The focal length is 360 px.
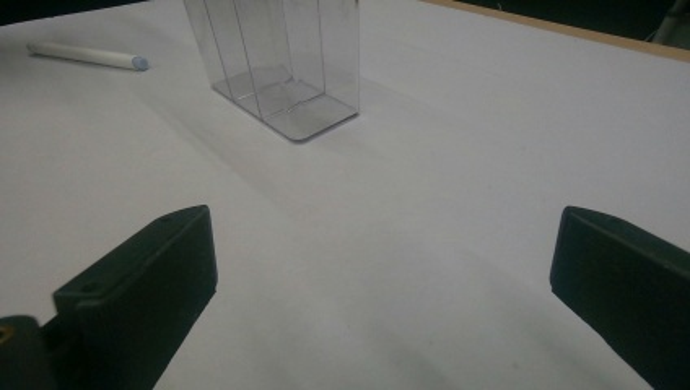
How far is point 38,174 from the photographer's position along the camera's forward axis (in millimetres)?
216

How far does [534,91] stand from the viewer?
0.278 m

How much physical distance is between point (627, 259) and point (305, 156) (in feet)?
0.584

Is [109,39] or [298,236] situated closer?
[298,236]

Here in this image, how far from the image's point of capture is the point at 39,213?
190mm

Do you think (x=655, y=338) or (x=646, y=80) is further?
(x=646, y=80)

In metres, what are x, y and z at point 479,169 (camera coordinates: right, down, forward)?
(0.079, -0.015, 0.208)

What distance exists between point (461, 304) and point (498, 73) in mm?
236

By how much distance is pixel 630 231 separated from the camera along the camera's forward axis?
7.0cm

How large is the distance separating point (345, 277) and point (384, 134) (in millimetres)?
116

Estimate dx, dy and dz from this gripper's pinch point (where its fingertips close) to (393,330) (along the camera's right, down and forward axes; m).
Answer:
(0.010, 0.046, 0.023)

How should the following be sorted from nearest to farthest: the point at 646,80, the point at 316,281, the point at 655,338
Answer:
the point at 655,338 → the point at 316,281 → the point at 646,80

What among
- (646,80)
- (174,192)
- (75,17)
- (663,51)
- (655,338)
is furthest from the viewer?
(75,17)

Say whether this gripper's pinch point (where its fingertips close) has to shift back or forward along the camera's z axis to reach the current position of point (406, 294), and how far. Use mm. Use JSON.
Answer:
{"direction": "forward", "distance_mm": 35}

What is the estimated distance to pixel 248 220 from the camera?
18.2 cm

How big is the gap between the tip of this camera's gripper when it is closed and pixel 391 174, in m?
0.098

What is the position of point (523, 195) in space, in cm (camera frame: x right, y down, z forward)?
(9.6, 0.1, 19.0)

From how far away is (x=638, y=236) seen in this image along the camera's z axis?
0.224ft

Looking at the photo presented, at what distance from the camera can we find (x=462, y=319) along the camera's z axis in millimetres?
138

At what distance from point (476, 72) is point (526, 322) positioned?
236mm

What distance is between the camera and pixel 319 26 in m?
0.206

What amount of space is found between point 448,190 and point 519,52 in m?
0.224

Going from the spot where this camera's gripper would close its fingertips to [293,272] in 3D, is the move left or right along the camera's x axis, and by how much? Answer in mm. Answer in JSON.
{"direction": "left", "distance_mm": 31}

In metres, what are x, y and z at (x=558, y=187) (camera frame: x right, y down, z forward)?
(0.118, -0.004, 0.194)

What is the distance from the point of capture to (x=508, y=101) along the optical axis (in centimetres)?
26.7

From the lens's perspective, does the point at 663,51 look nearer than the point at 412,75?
No

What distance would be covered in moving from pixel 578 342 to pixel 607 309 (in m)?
0.077
